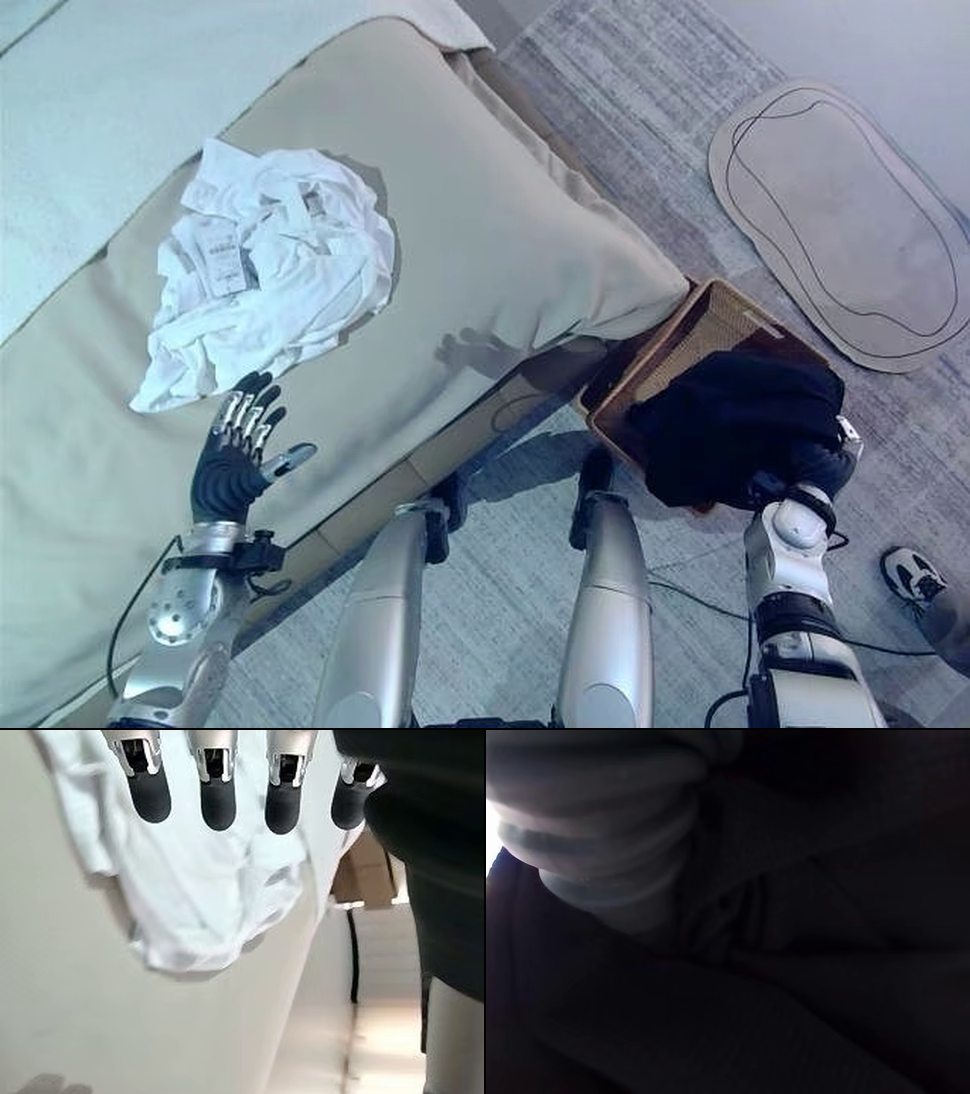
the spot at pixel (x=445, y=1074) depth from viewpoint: 7.8cm
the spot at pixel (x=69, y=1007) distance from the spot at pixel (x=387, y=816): 30.8cm
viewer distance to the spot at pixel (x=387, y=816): 6.7cm
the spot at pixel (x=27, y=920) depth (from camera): 29.5cm
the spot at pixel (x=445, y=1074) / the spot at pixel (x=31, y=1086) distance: 31.9cm
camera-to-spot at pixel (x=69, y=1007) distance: 32.3cm
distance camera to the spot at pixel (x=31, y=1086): 31.8cm
